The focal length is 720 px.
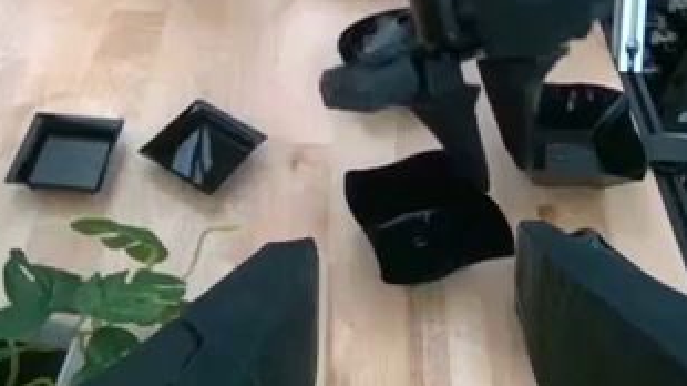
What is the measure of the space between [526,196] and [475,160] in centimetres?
9.9

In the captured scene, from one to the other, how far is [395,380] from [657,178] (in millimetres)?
251

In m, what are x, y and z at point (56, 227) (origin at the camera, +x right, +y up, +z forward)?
(-0.181, -0.021, 0.457)

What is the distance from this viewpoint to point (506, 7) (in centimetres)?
35.2

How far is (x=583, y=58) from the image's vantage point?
0.589 meters

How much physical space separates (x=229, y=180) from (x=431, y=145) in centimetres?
14.6

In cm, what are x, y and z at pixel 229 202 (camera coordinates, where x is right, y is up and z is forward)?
(-7.5, -0.6, 47.7)

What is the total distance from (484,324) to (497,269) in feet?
0.133

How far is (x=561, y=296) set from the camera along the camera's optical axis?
8.9 cm

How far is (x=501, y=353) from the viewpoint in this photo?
16.68 inches

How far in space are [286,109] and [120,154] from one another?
4.83 inches

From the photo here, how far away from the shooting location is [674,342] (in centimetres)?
6.9

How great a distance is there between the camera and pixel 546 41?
0.367 m

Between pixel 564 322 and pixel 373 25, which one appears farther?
pixel 373 25

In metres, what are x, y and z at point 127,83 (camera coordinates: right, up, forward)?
(-0.164, 0.084, 0.538)

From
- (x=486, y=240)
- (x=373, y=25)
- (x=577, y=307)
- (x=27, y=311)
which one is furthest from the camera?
(x=373, y=25)

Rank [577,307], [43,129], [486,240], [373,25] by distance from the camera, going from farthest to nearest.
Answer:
[373,25], [43,129], [486,240], [577,307]

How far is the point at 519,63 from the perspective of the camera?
40.6cm

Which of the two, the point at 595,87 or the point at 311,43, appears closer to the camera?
the point at 595,87

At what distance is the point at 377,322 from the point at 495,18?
0.619 feet

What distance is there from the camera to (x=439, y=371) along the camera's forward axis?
1.364 feet

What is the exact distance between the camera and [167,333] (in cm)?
7.4

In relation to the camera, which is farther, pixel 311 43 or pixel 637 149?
pixel 311 43
